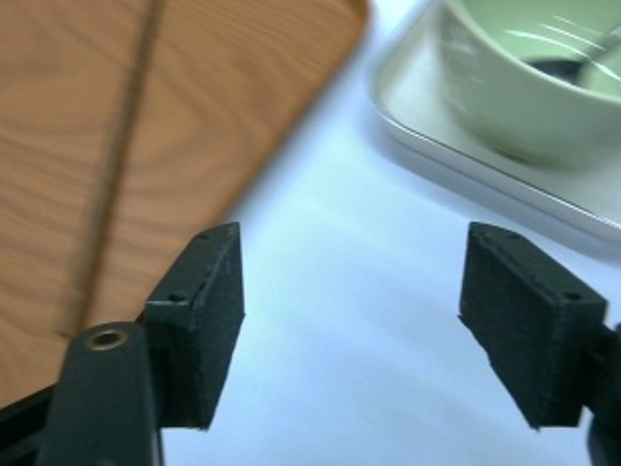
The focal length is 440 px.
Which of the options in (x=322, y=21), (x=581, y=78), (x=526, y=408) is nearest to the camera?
(x=526, y=408)

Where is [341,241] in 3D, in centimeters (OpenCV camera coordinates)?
(1.3, 0.3, 18.5)

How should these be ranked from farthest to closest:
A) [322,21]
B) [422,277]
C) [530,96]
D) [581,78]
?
[322,21] > [581,78] > [422,277] > [530,96]

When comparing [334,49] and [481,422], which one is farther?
[334,49]

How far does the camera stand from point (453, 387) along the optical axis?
159 millimetres

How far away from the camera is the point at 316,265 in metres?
0.18

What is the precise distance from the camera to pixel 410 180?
19.8cm

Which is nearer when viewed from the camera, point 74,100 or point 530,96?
point 530,96

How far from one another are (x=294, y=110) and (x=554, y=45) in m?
0.13

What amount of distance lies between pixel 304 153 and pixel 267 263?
57 millimetres

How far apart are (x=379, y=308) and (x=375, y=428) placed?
0.04 meters

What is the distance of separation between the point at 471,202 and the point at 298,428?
4.63 inches

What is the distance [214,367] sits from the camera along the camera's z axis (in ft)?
0.26

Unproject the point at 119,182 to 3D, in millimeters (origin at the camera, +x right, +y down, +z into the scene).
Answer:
(-83, -22, 194)

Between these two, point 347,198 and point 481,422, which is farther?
point 347,198

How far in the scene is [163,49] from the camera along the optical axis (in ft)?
0.75

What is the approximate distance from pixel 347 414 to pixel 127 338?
10.8cm

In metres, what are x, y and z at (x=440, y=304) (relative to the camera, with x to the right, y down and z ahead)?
(0.051, 0.028, 0.173)

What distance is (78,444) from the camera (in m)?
0.05

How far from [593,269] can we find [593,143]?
0.180ft

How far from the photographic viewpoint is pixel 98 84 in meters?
0.22

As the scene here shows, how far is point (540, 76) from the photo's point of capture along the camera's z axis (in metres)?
0.14

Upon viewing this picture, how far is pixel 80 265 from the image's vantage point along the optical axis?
177 millimetres
